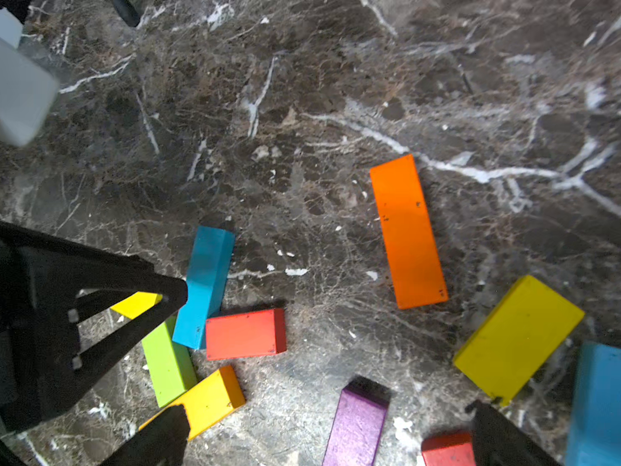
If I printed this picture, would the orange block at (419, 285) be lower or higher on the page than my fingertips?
Higher.
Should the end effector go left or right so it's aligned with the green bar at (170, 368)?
Left.
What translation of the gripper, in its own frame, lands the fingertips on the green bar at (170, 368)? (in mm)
Left: 124 mm, down: 85 mm, forward: 101 mm.
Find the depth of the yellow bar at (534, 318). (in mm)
About 146 mm.
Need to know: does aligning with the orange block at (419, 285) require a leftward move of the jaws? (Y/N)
N.
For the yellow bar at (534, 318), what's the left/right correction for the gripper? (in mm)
Right: 107 mm.
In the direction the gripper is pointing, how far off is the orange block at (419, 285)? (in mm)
About 81 mm.
